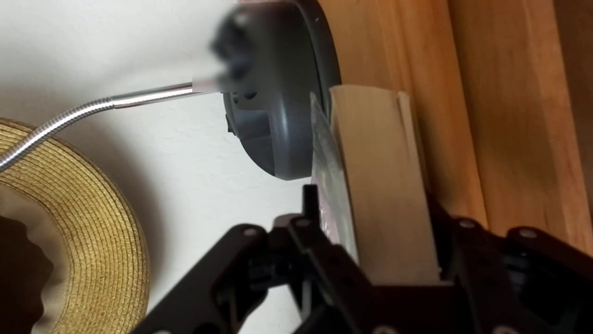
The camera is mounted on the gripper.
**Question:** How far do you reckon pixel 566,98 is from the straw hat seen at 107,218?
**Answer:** 370 millimeters

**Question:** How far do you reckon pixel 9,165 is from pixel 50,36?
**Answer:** 174 millimeters

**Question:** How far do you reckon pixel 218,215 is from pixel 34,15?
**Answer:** 303 millimeters

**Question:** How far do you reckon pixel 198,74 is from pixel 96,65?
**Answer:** 114 millimeters

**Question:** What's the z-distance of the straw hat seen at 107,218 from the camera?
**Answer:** 337 millimeters

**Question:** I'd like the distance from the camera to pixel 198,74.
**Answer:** 412 millimeters

